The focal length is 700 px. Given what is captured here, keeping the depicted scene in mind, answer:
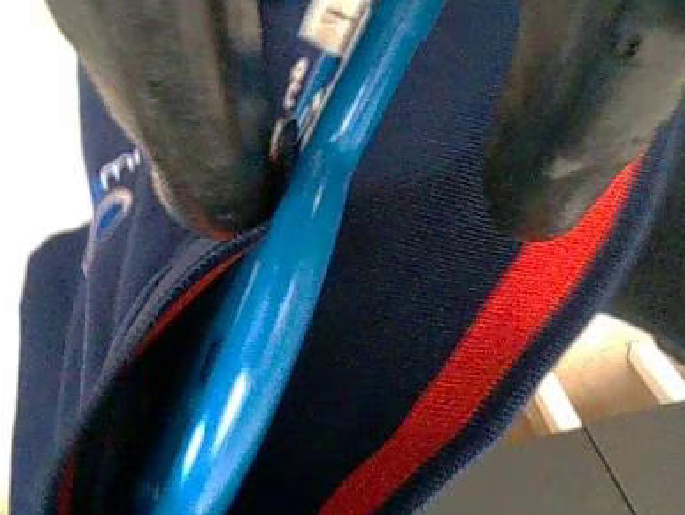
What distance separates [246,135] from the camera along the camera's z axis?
7.7 cm

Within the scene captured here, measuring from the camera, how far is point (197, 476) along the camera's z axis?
88 millimetres

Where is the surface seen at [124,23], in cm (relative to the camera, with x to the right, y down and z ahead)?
(-1.8, -2.0, 6.0)

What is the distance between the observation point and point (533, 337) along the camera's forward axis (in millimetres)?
109

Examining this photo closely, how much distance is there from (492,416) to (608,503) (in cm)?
87.6

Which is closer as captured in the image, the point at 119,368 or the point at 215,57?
the point at 215,57

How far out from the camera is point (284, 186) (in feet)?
0.31

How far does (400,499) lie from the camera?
0.10 m

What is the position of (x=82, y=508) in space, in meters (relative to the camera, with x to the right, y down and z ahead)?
(-0.033, 0.032, 0.090)

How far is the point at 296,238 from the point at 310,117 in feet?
0.06

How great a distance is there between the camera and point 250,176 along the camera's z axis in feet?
0.28

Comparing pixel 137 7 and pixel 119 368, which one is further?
pixel 119 368

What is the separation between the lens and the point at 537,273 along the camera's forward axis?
0.11 m

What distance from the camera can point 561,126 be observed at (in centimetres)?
7.3

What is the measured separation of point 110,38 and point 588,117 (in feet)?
0.15

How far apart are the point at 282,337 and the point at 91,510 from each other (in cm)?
3.3

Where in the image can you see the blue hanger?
(337, 115)
